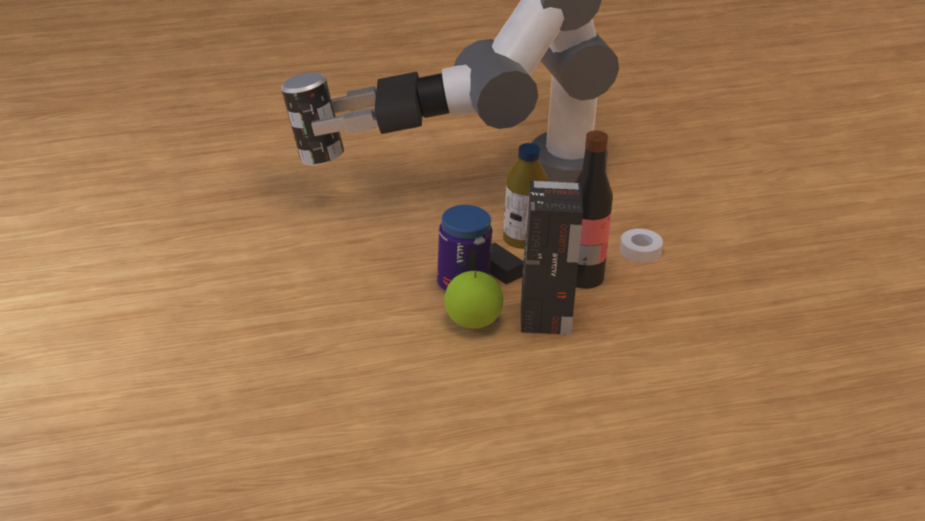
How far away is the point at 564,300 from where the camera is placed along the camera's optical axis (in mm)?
2435

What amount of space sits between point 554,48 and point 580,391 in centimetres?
58.3

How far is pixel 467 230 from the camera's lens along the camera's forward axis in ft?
8.099

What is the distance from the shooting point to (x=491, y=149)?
2.867 metres

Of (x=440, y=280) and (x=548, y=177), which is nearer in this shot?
(x=440, y=280)

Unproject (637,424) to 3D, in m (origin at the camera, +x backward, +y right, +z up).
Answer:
(-2.315, 0.223, -0.209)

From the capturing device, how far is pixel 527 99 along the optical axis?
101.20 inches

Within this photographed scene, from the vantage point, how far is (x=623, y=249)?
2629mm

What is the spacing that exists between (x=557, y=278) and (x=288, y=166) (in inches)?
22.65

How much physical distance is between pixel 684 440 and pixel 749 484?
10.8cm

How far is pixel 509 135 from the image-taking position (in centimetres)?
290.6

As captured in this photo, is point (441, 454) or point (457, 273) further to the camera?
point (457, 273)

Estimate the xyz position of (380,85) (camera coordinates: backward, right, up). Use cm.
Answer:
(-262.5, -11.9, 25.3)

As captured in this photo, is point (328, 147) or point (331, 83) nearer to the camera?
point (328, 147)

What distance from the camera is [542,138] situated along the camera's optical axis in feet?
9.295

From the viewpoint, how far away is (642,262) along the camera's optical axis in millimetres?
2621

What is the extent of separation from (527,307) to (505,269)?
12.0 cm
